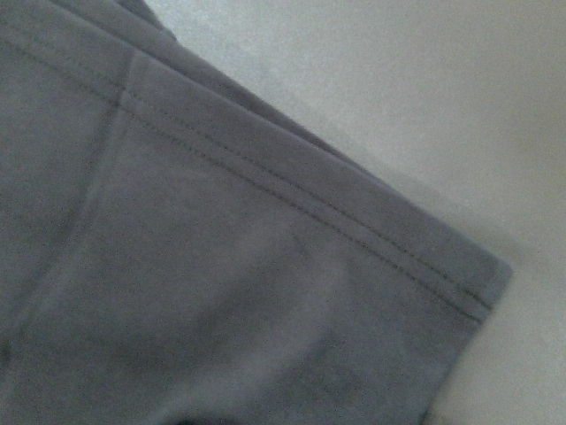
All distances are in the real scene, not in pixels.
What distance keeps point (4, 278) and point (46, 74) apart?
75 mm

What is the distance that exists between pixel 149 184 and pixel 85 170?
0.024 meters

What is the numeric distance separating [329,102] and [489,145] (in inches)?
2.22

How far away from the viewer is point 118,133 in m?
0.146

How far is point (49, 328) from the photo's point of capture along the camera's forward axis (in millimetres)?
142

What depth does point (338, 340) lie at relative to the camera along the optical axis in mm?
138

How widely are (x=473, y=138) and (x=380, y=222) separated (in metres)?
0.043

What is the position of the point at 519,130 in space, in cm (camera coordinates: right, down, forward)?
(8.0, -2.7, 13.8)

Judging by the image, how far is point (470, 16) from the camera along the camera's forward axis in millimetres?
140

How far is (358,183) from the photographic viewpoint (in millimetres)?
140

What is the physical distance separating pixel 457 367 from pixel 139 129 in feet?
0.451

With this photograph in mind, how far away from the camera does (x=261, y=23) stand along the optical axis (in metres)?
0.145

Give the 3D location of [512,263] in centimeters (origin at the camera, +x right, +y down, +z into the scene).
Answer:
(7.7, 1.8, 13.8)

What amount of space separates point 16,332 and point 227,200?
88 millimetres

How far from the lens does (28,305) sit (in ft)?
0.472

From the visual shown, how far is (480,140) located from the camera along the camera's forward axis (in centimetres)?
13.9

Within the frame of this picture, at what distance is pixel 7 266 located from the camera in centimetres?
14.7

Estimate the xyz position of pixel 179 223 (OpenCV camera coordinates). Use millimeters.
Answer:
(-37, 4, 144)
